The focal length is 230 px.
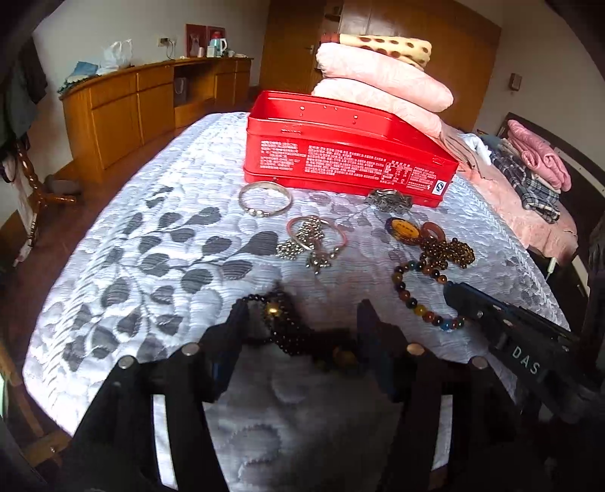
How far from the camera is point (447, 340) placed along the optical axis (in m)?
0.130

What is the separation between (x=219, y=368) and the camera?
68mm

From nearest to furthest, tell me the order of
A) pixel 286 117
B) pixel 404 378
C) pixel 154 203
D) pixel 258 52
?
1. pixel 404 378
2. pixel 154 203
3. pixel 286 117
4. pixel 258 52

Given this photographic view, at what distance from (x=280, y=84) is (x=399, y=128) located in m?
3.952

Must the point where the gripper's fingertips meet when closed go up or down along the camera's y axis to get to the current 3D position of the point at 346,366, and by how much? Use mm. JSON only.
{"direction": "down", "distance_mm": 29}

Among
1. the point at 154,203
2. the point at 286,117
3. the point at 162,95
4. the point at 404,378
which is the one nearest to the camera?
the point at 404,378

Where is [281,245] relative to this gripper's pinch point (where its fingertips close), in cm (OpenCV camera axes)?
(-1.6, -3.7, 3.9)

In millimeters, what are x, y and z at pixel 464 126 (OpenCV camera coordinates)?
(2476, -1880, 2566)

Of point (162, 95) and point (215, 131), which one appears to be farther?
point (162, 95)

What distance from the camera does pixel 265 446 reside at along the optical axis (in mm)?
76

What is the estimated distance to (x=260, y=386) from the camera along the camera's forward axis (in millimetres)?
99

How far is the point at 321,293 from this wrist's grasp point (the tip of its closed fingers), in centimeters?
2.1

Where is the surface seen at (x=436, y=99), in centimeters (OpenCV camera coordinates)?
(60.3, -67.3, 76.2)

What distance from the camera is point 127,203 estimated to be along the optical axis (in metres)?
0.178

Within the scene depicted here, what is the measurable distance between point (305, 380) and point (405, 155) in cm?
22.1

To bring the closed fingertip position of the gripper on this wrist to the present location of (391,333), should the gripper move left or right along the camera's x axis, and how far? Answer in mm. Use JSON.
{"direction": "right", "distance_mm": 36}

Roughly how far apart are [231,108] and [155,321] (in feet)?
9.097

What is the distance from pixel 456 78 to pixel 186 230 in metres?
3.920

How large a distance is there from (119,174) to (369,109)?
1.472m

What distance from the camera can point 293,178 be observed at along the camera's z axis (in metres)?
0.222

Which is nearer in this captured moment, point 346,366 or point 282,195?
point 346,366

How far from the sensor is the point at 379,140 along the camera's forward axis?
198mm

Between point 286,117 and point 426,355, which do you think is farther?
point 286,117

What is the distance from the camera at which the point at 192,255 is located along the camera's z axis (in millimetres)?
150

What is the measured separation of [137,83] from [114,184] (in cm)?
70.5

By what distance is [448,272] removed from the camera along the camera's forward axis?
181mm

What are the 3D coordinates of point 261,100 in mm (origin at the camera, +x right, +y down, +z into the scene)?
(-61, -215, 284)
